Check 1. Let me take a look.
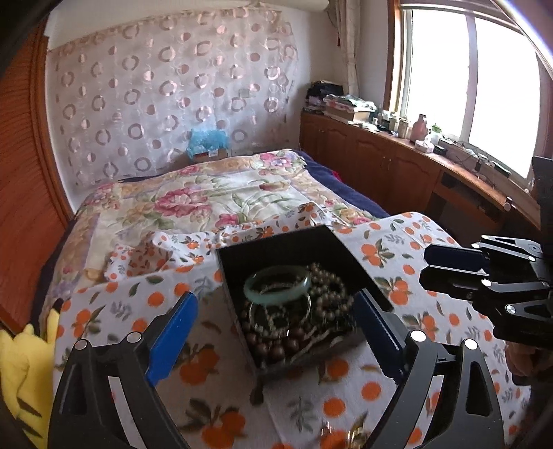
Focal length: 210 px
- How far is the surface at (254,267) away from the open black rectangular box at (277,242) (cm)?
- 3.8 cm.
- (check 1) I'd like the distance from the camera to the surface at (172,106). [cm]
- 140.7 cm.
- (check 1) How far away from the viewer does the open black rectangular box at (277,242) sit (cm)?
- 22.5 cm.
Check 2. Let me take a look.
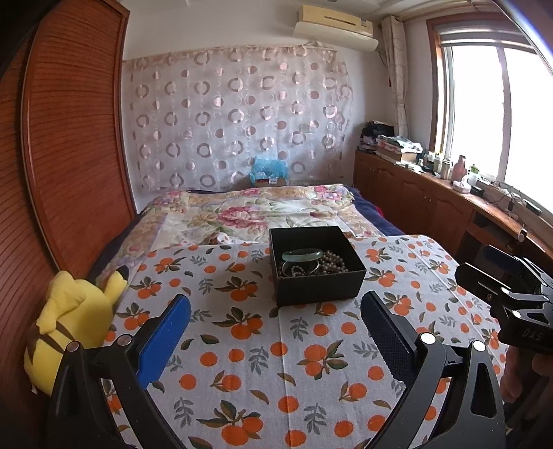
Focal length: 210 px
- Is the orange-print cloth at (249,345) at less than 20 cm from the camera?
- No.
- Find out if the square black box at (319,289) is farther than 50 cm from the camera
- No.
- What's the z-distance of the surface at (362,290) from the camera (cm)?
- 31.7 cm.
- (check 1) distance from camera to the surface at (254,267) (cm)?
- 22.9 cm.
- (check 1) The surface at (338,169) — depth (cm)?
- 176.1 cm.
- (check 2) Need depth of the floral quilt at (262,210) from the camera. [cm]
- 123.4 cm.
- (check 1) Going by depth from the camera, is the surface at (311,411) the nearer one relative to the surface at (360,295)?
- No.
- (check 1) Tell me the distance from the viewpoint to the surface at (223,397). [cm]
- 14.1 cm.
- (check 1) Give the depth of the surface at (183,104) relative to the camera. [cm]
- 144.9 cm.
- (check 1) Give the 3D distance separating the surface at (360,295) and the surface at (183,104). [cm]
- 195.6 cm.
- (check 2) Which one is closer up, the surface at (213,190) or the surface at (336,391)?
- The surface at (336,391).
